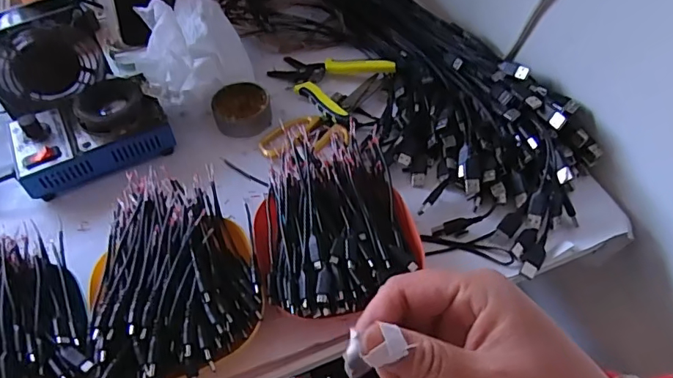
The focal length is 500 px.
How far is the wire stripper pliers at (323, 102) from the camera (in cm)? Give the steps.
Edge pixels: (283, 60), (396, 64)
Physical size across the line of sight: about 13.3 cm
Apparent size = sqrt((396 - 283)^2 + (64 - 60)^2) = 113 px
Depth = focal length * physical size / apparent size = 500 * 13.3 / 113 = 58.8 cm
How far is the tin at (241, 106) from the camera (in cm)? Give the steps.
Edge pixels: (211, 109), (271, 109)
Physical size across the line of sight: about 6.8 cm
Apparent size = 271 - 211 = 60 px
Depth = focal length * physical size / apparent size = 500 * 6.8 / 60 = 56.7 cm
